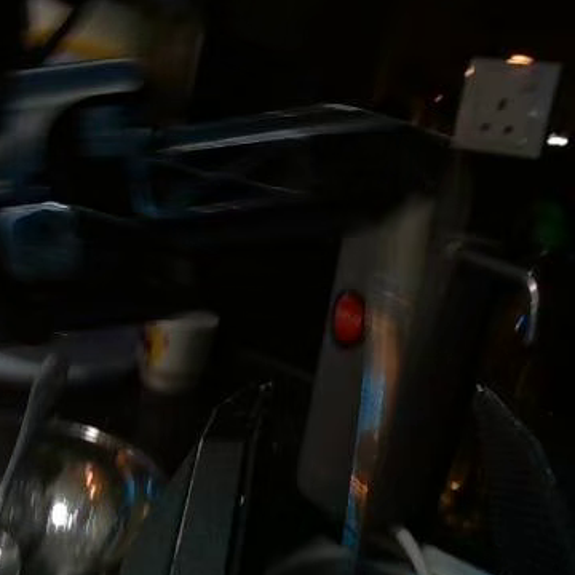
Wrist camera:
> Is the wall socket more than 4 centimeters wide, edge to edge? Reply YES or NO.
YES.
